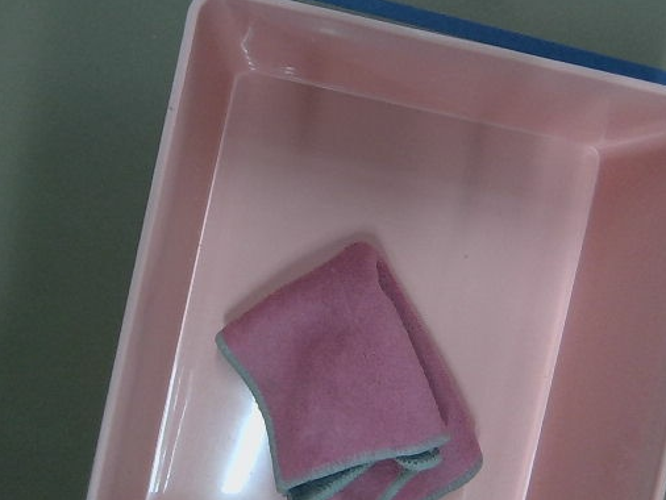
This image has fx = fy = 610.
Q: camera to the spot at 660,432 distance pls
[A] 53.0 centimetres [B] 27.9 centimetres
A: B
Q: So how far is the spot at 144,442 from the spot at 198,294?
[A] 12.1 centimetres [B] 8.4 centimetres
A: B
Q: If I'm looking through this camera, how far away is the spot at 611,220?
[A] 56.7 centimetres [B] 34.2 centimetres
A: B
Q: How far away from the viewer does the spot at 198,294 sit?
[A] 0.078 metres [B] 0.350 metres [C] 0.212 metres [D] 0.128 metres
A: B
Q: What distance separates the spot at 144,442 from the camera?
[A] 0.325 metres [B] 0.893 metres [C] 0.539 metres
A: A
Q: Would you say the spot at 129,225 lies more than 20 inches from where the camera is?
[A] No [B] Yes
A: A
